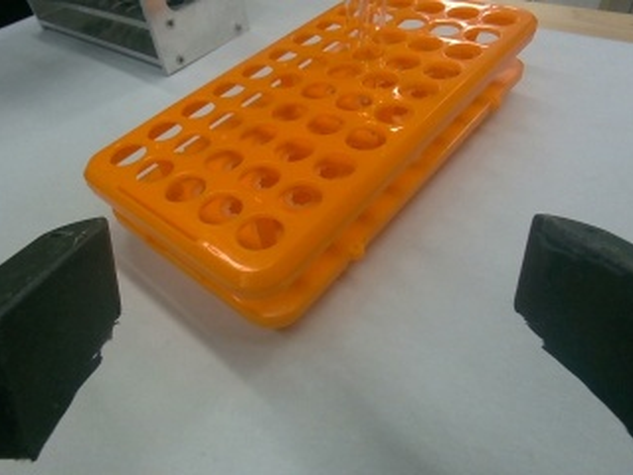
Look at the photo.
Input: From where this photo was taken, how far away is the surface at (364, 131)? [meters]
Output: around 0.197 meters
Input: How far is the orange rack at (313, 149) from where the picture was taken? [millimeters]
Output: around 192 millimeters
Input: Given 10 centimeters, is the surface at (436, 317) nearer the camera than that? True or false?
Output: false
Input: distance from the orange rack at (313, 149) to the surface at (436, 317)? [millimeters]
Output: around 90 millimeters
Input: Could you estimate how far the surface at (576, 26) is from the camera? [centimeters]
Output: around 38.9 centimeters
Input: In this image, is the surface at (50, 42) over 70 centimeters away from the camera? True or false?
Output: false
